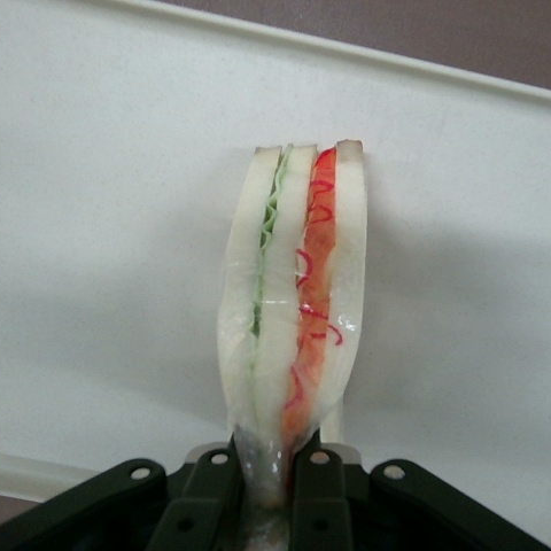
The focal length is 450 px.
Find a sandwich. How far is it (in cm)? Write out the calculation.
Pixel: (293, 303)
Endpoints: (219, 317), (361, 327)
Size in pixels = √((361 - 219)² + (327 - 317)²) = 142 px
Physical size ≈ 4.8 cm
Depth = focal length × physical size / size in pixels = 450 × 4.8 / 142 = 15.2 cm
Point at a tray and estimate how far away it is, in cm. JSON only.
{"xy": [85, 254], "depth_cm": 22.0}
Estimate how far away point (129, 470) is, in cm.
10.9
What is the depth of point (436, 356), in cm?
22.9
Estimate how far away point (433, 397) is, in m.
0.235
